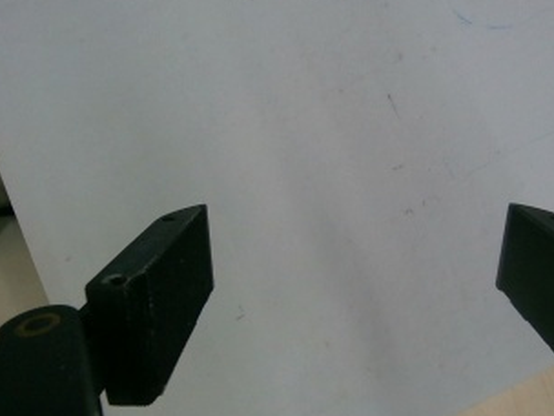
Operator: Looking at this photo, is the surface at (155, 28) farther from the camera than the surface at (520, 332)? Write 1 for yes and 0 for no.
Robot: 1
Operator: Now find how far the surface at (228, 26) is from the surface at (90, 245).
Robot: I'd say 15.9 cm.
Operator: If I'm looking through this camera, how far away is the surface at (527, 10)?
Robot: The camera is 23.5 cm from the surface at (527, 10).
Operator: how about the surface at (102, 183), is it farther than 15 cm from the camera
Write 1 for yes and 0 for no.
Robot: 1
